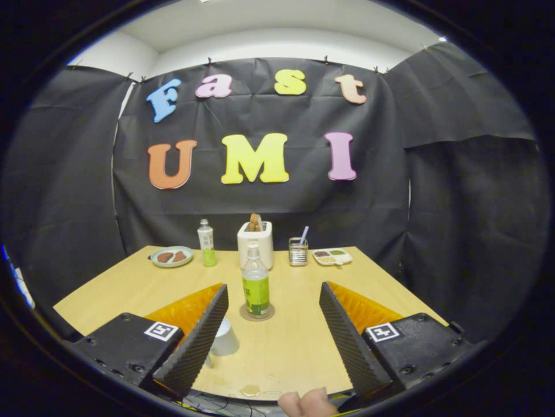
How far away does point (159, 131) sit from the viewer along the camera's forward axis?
2.735ft

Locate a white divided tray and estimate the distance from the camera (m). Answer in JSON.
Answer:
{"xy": [332, 256], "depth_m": 0.746}

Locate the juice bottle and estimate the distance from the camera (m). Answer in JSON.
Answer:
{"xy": [255, 285], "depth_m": 0.372}

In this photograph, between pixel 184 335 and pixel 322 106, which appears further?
pixel 322 106

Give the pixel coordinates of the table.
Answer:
(307,353)

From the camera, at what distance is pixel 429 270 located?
0.722 metres

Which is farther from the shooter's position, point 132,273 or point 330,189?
point 330,189

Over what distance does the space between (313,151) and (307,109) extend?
291 millimetres

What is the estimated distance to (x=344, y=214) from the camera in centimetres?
94.5

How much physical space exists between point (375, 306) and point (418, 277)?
112.6 cm

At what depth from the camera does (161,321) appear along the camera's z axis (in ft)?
0.238

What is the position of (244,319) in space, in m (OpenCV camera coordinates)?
(-0.082, 0.314, 0.376)

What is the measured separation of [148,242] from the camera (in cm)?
88.7

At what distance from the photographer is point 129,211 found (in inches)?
33.33

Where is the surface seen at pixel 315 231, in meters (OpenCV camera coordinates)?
(0.200, 0.139, 0.949)

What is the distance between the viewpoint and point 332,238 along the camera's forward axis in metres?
0.957

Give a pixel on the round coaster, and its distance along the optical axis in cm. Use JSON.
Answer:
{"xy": [266, 314], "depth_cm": 40.1}

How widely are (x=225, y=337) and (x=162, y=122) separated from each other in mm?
1188

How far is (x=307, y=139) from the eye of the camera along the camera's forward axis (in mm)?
895

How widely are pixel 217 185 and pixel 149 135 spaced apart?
1.959 ft

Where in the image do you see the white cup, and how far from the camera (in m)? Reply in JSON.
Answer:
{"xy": [224, 337], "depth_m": 0.241}

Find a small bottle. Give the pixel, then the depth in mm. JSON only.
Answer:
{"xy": [206, 242], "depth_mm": 660}

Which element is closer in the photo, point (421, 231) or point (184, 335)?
point (184, 335)
